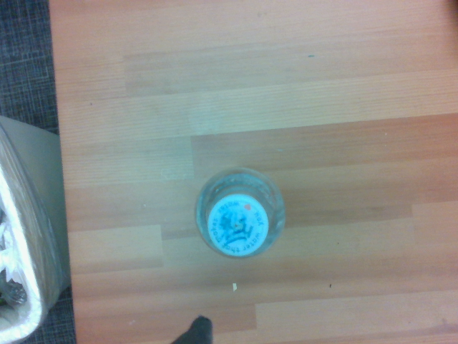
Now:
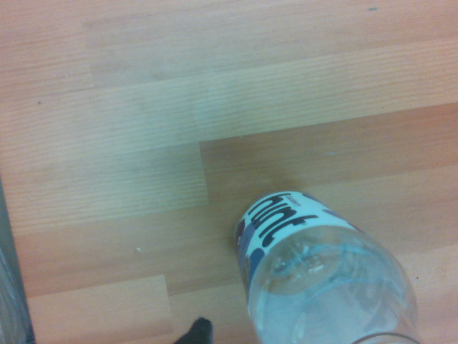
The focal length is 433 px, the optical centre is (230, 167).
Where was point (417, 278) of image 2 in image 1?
[338, 242]
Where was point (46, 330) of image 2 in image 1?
[77, 256]
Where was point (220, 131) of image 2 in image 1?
[205, 129]
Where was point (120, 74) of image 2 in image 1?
[143, 89]
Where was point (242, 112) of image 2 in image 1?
[220, 118]
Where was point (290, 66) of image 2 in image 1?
[255, 90]
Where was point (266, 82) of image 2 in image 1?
[238, 99]
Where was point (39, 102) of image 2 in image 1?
[91, 104]
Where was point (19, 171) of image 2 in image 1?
[73, 147]
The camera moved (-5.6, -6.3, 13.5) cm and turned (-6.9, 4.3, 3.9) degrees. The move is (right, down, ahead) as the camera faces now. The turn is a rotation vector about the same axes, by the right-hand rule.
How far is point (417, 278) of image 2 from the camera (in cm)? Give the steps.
Match in image 1: (338, 242)
Lens distortion: small
With the camera's turn undone = (338, 242) rotated by (6.9, -4.3, -3.9) degrees = (306, 182)
Disparity in x = 306 − 417 = -111 px
Pixels from centre = 306 − 230 = 76 px
Depth = (focal length × move right − pixels from centre × move ahead) / disparity = (433 × (-5.6) − 76 × 13.5) / (-111) = (-2424.8 − 1026) / (-111) = -3450.8 / (-111) = 31.1 cm
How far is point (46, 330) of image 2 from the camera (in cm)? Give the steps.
Match in image 1: (77, 256)
Lens distortion: small
With the camera's turn undone = (77, 256) rotated by (6.9, -4.3, -3.9) degrees = (47, 216)
Disparity in y = 216 − 330 = -114 px
Pixels from centre = 216 − 167 = 49 px
Depth = (focal length × move down − pixels from centre × move ahead) / disparity = (433 × (-6.3) − 49 × 13.5) / (-114) = (-2727.9 − 661.5) / (-114) = -3389.4 / (-114) = 29.7 cm
